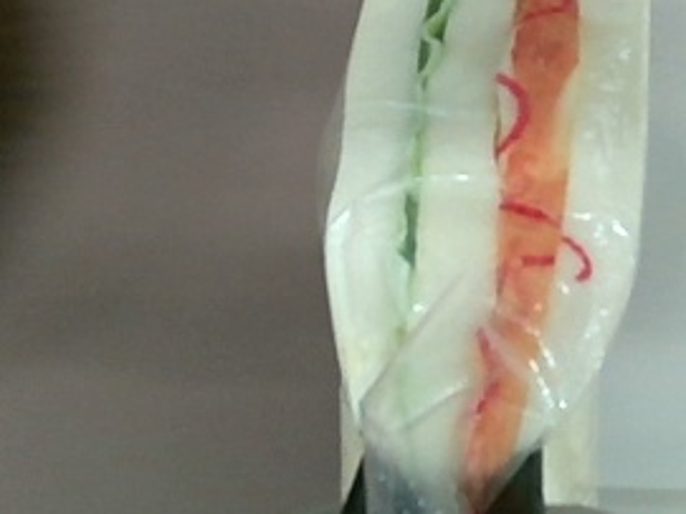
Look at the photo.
sandwich (x, y)	<487, 186>
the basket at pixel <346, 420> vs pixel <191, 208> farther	Not in this picture
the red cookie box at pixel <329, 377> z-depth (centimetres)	No red cookie box visible
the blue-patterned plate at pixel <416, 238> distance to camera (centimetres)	Blue-patterned plate not visible
